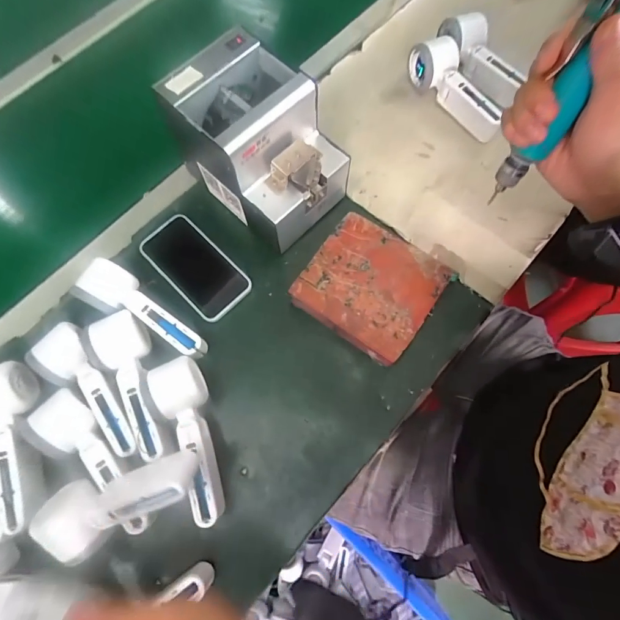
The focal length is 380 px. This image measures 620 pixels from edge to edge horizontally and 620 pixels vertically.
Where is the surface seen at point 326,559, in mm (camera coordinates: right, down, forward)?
(35, 537, 808)

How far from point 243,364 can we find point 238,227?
0.177 metres

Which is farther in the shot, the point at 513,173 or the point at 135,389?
the point at 135,389

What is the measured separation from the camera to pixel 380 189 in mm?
505

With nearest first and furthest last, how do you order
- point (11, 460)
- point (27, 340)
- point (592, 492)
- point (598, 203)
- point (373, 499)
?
point (592, 492), point (598, 203), point (11, 460), point (27, 340), point (373, 499)

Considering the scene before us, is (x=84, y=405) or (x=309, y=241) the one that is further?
(x=309, y=241)

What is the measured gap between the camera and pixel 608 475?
251mm

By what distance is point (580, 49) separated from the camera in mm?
264

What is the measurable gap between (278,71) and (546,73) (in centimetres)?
25.1

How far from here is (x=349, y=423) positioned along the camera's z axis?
0.419 m

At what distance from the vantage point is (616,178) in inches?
12.10

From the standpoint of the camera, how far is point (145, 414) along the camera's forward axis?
38.8cm

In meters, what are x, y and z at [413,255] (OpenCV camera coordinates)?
(0.118, -0.062, 0.432)

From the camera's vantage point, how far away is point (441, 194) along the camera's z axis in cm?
50.3

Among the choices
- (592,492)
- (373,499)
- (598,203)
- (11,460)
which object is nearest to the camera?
(592,492)

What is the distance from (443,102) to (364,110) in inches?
4.41

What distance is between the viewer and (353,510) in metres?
0.521

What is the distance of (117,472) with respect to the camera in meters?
0.371

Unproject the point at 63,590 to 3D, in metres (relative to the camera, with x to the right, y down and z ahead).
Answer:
(-0.181, 0.206, 0.276)

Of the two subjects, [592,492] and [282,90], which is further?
[282,90]

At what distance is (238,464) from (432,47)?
598mm

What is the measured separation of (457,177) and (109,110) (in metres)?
0.812

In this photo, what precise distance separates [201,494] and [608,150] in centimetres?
46.4
